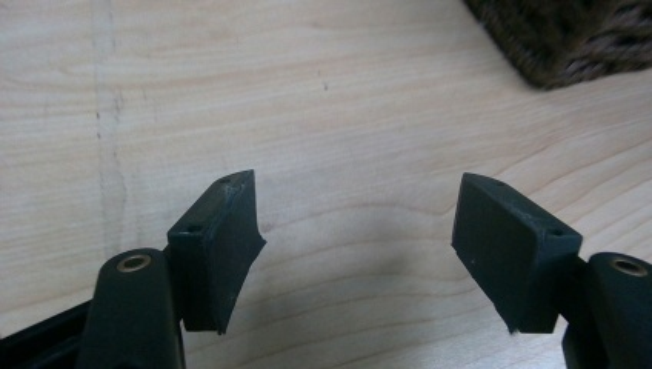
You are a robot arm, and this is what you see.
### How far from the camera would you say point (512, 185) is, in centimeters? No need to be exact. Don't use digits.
Fourteen centimetres

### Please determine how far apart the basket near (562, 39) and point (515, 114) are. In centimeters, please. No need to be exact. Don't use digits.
Three centimetres

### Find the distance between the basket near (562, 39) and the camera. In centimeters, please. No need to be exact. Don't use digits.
Thirteen centimetres

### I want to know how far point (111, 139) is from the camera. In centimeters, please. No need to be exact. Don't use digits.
Fourteen centimetres

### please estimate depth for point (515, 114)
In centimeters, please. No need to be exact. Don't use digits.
Fifteen centimetres

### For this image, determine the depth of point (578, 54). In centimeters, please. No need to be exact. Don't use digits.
Thirteen centimetres

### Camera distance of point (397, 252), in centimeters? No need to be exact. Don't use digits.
Twelve centimetres

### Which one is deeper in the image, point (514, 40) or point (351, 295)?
Point (514, 40)

